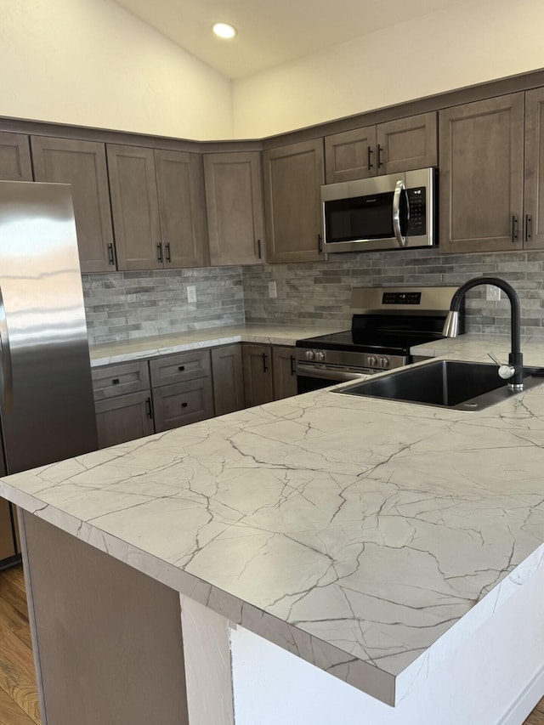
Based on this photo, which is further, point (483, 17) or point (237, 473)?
point (483, 17)

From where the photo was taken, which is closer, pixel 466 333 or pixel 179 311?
pixel 466 333

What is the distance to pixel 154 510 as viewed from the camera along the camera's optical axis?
1.14 m

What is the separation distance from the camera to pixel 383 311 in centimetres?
390

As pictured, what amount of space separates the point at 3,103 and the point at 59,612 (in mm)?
3015

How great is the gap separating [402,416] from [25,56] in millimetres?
3108

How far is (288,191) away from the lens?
3992 millimetres

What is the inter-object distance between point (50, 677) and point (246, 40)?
381 cm

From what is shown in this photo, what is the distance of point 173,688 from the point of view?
110 cm

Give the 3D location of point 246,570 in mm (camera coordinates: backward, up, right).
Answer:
(-897, -303, -38)

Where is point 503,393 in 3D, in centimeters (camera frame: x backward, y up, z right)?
(-193, -10, 72)

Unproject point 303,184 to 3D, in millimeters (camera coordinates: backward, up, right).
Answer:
(-3896, 1127, 196)

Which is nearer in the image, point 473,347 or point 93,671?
point 93,671

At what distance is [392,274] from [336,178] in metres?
0.69

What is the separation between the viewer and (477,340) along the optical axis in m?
3.26

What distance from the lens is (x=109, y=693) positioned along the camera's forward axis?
1285mm

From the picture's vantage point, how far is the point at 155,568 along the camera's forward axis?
3.13 ft

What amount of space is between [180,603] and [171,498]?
226mm

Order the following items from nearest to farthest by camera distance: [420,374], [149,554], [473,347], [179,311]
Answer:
[149,554], [420,374], [473,347], [179,311]

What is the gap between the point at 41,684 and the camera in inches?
59.2

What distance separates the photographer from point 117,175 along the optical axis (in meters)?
3.68

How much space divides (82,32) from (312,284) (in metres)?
2.12

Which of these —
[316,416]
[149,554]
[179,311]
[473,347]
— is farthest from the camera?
[179,311]
